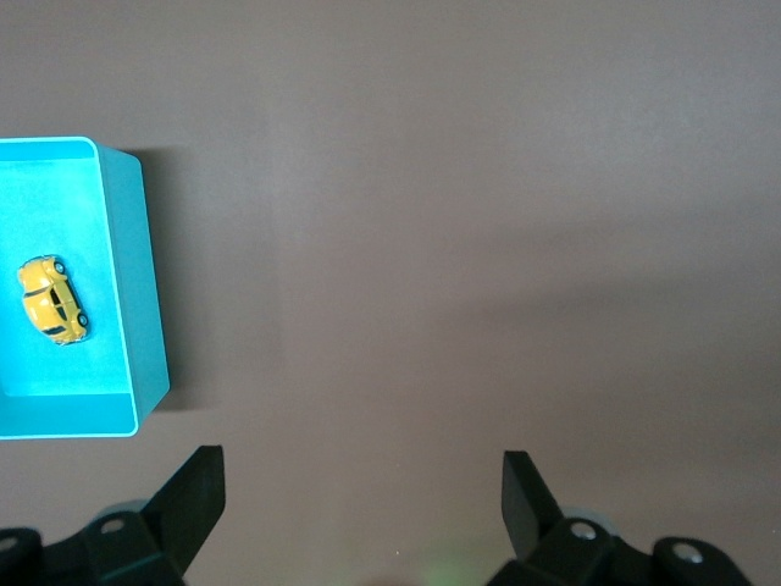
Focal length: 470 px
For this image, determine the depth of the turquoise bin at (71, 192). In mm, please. 571 millimeters
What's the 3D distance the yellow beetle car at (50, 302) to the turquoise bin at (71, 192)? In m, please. 0.136 meters
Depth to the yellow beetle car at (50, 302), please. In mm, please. 566 millimeters
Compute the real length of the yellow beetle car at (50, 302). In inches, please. 4.3 inches
